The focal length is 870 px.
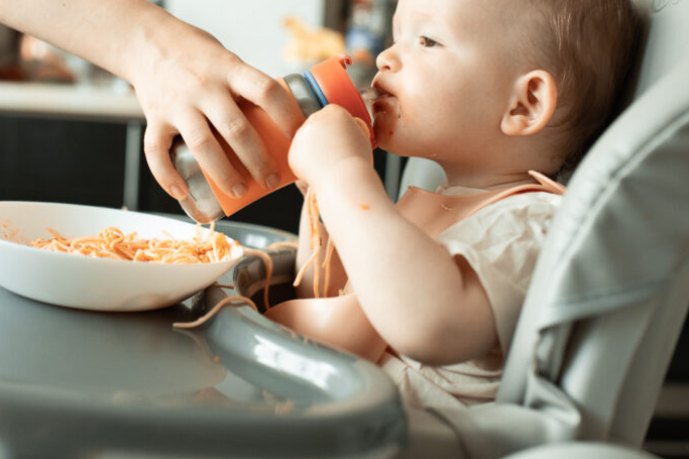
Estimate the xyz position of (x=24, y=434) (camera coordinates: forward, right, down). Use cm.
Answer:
(41, -15, 10)

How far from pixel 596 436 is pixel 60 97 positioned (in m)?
1.83

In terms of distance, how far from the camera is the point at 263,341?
60 cm

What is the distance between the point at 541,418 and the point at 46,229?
1.67ft

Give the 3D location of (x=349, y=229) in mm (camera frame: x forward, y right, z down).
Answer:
(660, 4, 0)

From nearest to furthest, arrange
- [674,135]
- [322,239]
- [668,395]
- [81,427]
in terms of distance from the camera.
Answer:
[81,427] → [674,135] → [322,239] → [668,395]

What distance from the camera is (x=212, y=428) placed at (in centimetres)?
43

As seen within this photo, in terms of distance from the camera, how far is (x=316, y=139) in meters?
0.70

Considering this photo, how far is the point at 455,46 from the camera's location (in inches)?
33.2

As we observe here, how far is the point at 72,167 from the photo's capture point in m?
2.17

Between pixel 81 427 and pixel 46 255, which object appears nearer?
pixel 81 427

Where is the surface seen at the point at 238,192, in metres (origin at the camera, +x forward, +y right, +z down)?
(0.74, -0.09, -0.03)

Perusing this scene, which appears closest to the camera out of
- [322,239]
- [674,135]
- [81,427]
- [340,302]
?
[81,427]

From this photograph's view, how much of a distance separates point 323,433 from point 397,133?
0.46 meters

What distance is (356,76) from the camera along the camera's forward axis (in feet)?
7.53

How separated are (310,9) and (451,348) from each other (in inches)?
83.7

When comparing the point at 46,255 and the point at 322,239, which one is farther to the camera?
the point at 322,239

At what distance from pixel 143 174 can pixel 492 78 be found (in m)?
1.47

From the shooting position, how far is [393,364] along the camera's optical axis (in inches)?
31.8

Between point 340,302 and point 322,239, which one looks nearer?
point 340,302

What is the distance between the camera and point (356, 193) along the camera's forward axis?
669 millimetres

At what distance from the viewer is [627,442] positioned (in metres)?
0.62

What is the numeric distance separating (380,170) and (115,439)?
6.18ft
